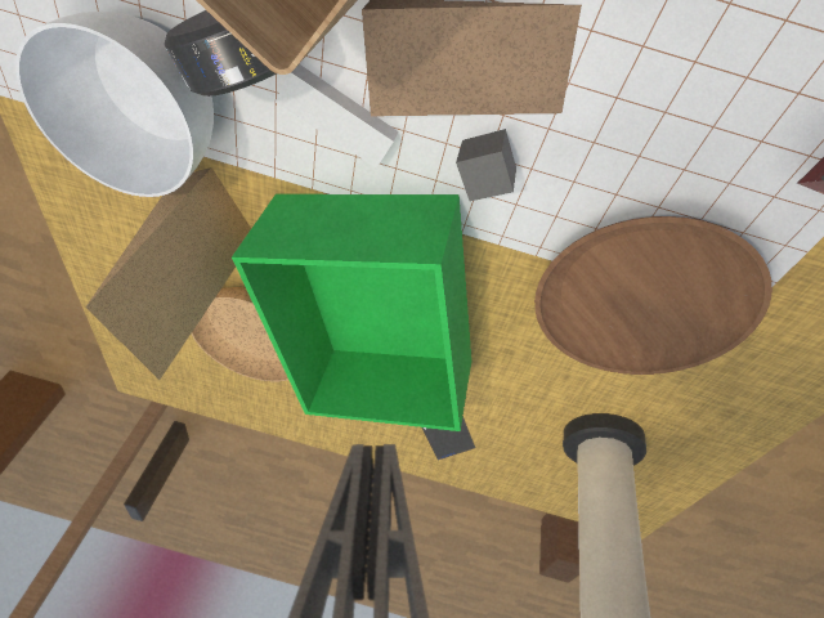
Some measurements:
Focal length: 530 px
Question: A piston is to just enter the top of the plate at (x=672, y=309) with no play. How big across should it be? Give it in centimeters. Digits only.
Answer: 16.9

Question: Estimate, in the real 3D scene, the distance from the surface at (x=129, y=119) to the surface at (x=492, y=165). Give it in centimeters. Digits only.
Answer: 29.9

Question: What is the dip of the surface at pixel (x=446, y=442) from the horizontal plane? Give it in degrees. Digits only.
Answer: 22

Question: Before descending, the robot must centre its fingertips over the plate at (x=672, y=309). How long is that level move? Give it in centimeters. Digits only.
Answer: 23.7

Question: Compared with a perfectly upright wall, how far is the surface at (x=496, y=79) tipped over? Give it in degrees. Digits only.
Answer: 80

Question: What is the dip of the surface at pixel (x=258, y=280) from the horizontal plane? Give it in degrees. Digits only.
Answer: 90

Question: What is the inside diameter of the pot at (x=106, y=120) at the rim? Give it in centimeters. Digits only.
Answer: 11.8

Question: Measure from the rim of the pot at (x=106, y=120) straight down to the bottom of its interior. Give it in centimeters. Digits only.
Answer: 5.9

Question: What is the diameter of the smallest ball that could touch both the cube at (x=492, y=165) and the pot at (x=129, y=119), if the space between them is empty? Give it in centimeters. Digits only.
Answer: 18.0

